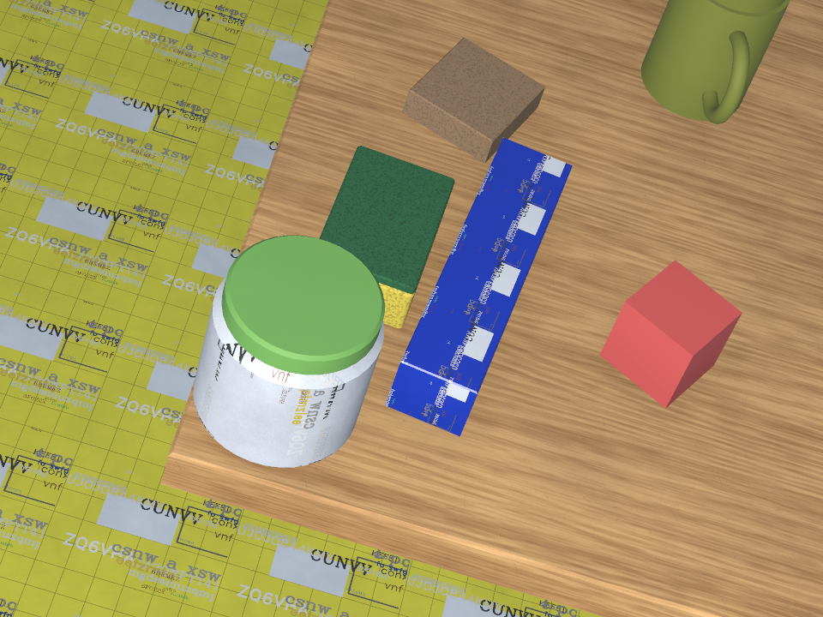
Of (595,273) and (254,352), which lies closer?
(254,352)

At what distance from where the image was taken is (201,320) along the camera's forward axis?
7.686ft

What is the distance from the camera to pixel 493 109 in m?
1.28

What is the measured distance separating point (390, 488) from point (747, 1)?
436 mm

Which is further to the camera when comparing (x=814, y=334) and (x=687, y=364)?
(x=814, y=334)

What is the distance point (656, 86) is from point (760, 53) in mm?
70

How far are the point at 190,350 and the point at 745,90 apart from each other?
1084mm

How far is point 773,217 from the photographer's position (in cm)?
130.8

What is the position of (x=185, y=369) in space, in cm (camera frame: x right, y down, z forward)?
(-24.5, 6.6, 229.5)

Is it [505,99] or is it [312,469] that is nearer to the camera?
[312,469]

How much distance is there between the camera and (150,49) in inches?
102.12

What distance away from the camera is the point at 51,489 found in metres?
2.16

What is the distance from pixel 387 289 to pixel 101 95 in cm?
143.3

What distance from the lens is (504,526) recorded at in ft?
3.65

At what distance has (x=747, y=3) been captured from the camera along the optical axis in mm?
1349

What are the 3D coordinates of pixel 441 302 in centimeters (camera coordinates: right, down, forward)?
(1.6, -0.3, 114.9)

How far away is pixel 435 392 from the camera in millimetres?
1125
